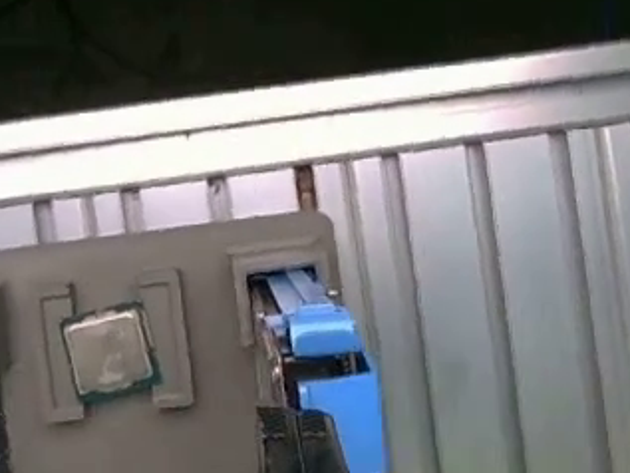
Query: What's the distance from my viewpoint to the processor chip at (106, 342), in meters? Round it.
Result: Roughly 0.34 m
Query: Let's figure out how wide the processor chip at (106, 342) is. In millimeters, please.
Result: Roughly 36 mm
